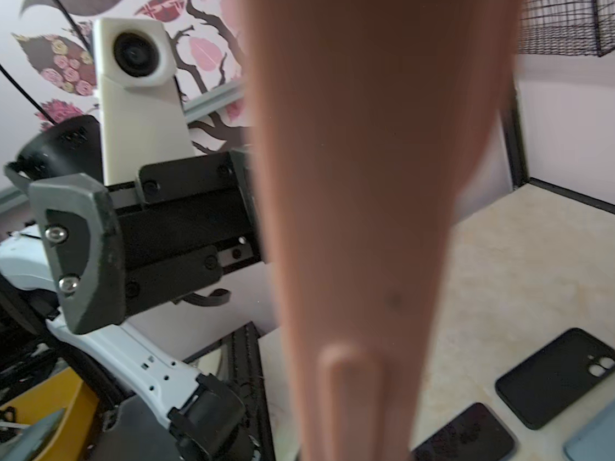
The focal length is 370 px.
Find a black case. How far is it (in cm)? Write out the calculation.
Location: (552, 379)
Edges: (510, 409), (601, 342)
Size in pixels = √((601 − 510)² + (409 − 342)²) = 113 px
True size ≈ 15.2 cm
Depth = focal length × true size ÷ size in pixels = 370 × 15.2 ÷ 113 = 49.8 cm
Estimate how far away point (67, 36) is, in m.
0.579
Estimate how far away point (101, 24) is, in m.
0.181
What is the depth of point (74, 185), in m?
0.131
